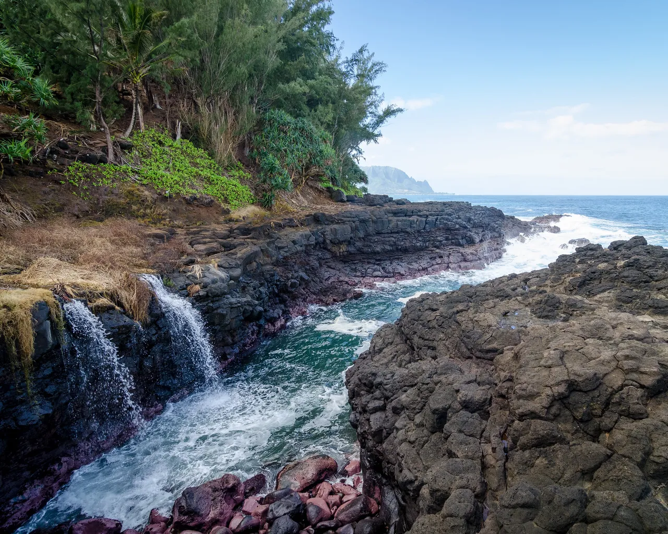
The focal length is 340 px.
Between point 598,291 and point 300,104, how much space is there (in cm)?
2096

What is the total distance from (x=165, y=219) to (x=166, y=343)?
6277 mm

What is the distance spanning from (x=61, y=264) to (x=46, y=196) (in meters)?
4.61

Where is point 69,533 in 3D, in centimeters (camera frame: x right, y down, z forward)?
(-402, 406, 518)

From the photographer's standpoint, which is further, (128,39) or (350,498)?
(128,39)

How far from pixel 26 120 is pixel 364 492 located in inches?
527

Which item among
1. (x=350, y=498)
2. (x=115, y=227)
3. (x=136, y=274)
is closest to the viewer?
(x=350, y=498)

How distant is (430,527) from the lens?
3.58 metres

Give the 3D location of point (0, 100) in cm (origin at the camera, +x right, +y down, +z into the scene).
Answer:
(-1090, -545, 1115)

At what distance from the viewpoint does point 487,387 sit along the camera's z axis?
5.14 m

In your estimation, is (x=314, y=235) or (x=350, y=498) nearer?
(x=350, y=498)

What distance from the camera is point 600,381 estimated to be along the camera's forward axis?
13.6ft

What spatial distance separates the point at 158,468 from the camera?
6.54 meters

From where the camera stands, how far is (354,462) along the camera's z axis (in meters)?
6.35

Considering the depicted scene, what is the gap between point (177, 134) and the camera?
16.5m

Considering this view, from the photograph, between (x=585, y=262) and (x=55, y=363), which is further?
(x=585, y=262)

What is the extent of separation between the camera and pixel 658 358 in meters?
4.25

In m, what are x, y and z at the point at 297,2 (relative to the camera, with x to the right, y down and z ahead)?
(-2.42, -17.41, 22.41)

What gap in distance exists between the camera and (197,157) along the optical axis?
16.6m

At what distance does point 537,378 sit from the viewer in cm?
455

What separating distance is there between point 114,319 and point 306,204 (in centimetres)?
1523

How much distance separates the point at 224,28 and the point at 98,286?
14767mm

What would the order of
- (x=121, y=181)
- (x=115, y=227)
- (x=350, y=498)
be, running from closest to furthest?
(x=350, y=498) → (x=115, y=227) → (x=121, y=181)
